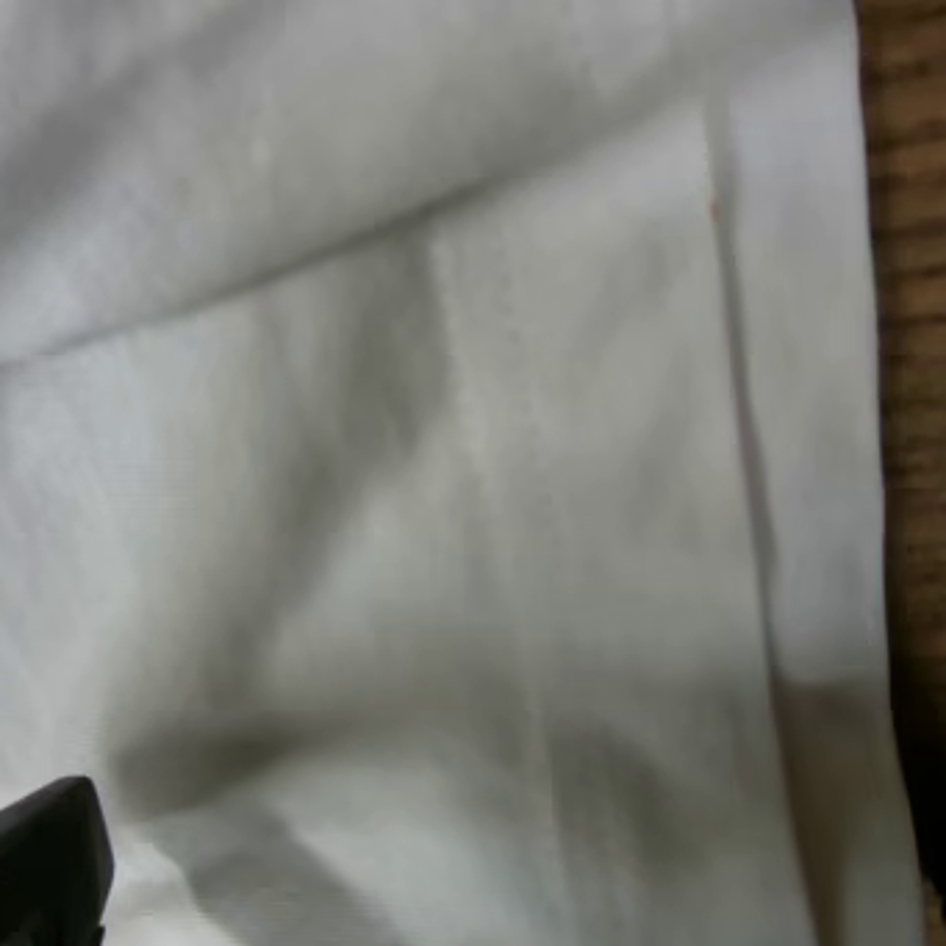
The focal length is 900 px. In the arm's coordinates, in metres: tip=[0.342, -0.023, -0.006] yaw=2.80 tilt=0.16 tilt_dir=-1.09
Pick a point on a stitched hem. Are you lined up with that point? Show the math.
Stitched hem: pixel (778, 556)
Going straight down, the gripper lands at: (550, 781)
Gap right in the picture ~ 0.023 m
Gap up in the picture ~ 0.029 m
Picture right, in the arm's axes = (cos(yaw), sin(yaw)) = (cos(2.80), sin(2.80)) = (-0.942, 0.335)
Picture up, in the arm's axes = (-sin(yaw), cos(yaw)) = (-0.335, -0.942)
Move = gap right * picture right + gap up * picture up = 0.023 * (-0.942, 0.335) + 0.029 * (-0.335, -0.942) = (-0.031, -0.020) m
Goal = tip + move = (0.342, -0.023) + (-0.031, -0.020) = (0.311, -0.043) m
Distance to move = sqrt((-0.031)**2 + (-0.020)**2) = 0.037 m
Lined up (within 0.02 m)? 0.037 >= 0.02, so no
